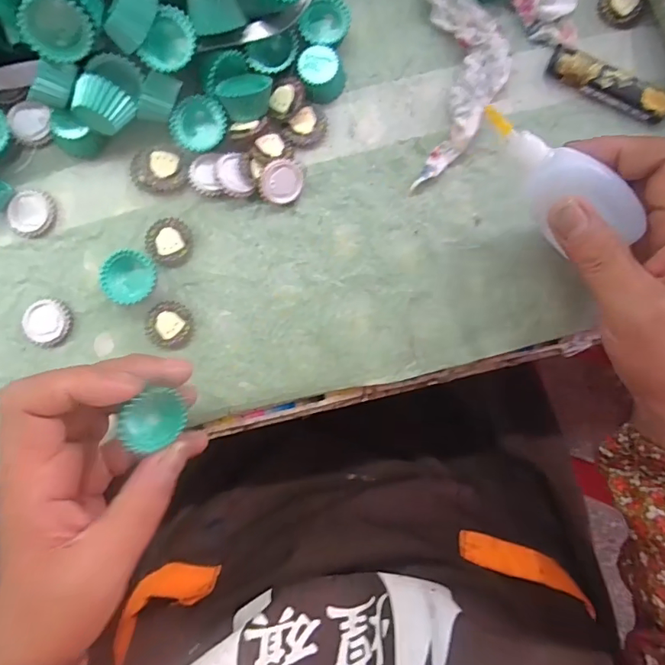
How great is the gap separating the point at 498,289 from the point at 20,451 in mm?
265

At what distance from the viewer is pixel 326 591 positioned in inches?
10.68

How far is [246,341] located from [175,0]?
197 mm

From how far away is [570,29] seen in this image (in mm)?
295

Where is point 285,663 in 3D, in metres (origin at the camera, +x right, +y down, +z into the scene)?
(-0.023, 0.164, 0.245)

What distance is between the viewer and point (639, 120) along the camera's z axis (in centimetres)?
30.0

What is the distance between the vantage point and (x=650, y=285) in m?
0.22

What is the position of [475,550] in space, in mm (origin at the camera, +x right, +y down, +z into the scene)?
(102, 155, 346)

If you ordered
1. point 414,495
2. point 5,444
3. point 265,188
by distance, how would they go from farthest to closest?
point 414,495 → point 265,188 → point 5,444

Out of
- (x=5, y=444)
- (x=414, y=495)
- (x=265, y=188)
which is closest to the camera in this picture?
(x=5, y=444)

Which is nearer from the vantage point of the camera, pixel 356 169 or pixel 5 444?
pixel 5 444

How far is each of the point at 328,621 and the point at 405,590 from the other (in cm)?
4.4

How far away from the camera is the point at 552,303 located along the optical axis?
11.91 inches

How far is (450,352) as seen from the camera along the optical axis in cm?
30.2

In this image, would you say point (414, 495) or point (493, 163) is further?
point (414, 495)

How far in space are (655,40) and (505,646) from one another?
1.179ft

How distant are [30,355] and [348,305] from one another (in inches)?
7.95

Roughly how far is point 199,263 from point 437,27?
213 mm

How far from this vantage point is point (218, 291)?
0.31 m

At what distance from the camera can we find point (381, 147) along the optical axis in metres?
0.30

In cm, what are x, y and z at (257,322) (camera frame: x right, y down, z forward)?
(-4.7, -0.7, 30.6)

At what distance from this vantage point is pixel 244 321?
0.31 m

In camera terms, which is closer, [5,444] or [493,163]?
[5,444]
